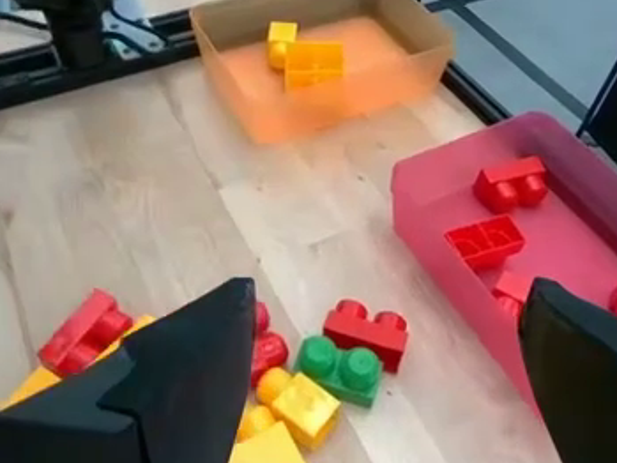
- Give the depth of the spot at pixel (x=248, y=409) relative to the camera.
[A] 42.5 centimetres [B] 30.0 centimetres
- A
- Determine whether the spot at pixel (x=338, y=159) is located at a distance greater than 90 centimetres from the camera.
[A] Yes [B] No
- B
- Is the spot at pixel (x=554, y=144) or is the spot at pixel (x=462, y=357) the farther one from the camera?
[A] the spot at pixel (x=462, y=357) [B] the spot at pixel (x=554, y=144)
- B
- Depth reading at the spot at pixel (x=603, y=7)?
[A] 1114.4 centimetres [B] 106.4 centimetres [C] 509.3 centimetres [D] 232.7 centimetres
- D
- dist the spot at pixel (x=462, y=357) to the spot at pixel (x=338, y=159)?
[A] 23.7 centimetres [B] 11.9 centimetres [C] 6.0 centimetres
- A
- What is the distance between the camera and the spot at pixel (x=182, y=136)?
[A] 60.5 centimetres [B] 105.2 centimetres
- A
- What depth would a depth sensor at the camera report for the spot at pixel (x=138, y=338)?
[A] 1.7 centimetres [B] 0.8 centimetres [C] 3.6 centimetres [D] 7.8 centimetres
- D
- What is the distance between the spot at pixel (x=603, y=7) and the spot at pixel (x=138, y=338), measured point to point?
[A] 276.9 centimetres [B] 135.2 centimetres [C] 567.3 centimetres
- A
